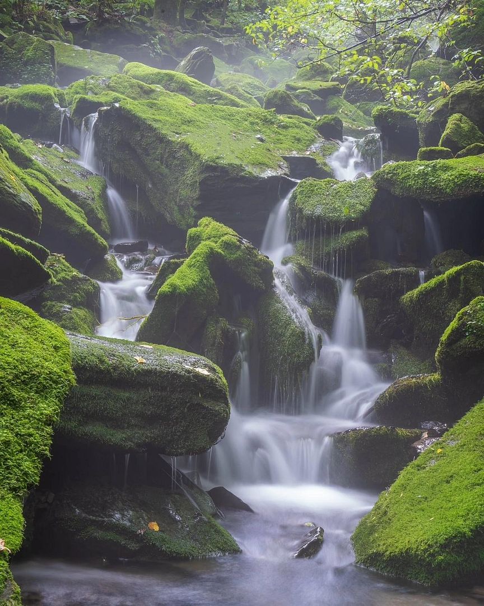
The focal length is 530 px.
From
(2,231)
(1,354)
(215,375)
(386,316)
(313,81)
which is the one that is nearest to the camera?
(1,354)

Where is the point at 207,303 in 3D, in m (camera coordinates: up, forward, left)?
(-0.01, 9.40, 0.61)

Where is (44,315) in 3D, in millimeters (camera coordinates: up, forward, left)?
(-206, 9055, 3371)

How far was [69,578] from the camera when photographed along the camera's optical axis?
14.6 ft

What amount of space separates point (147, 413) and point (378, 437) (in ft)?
10.3

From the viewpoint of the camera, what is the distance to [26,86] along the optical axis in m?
17.2

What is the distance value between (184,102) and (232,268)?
9486 millimetres

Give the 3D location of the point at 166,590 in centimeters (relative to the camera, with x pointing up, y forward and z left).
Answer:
(-241, 446, 63)

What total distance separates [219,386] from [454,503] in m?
2.71

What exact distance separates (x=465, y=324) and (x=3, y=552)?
588 centimetres

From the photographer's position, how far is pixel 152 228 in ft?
47.4

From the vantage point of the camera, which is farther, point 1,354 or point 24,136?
point 24,136

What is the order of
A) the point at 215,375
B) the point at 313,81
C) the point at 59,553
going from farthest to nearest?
the point at 313,81 > the point at 215,375 > the point at 59,553

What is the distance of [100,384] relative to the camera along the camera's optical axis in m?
5.41

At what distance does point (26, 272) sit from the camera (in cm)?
756

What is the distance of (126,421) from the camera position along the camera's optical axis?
5566 mm

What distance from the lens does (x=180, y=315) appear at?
9195 mm

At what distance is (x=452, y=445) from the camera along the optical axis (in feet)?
18.6

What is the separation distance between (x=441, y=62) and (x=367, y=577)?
1821 cm

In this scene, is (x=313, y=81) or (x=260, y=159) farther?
(x=313, y=81)

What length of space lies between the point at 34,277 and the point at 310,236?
6399 mm

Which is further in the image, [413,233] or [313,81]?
[313,81]

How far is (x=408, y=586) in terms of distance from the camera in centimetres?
462
